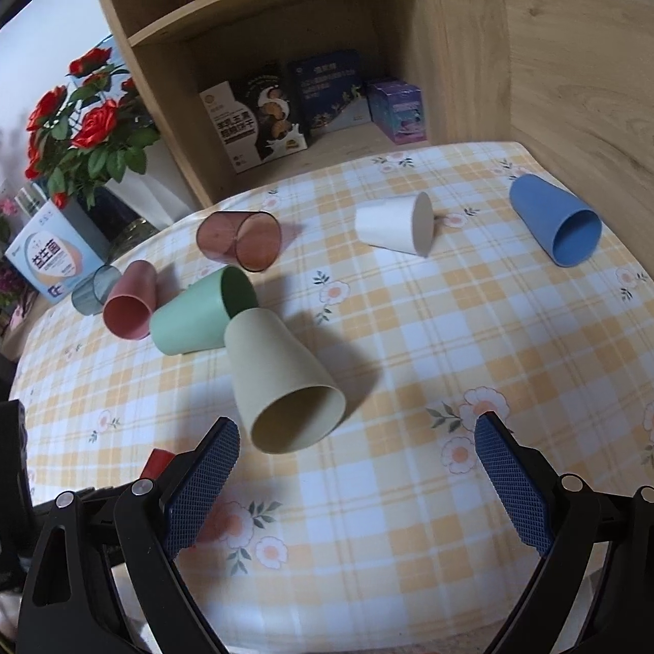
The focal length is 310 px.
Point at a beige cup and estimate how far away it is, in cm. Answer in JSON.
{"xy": [306, 402], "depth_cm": 23.9}
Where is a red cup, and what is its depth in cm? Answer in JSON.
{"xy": [247, 239], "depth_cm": 31.4}
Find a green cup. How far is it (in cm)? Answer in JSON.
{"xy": [191, 324], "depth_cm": 25.7}
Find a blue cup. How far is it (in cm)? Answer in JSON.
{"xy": [560, 221], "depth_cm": 22.8}
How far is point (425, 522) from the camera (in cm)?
18.2
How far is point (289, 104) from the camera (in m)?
0.51
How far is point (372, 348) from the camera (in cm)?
26.5
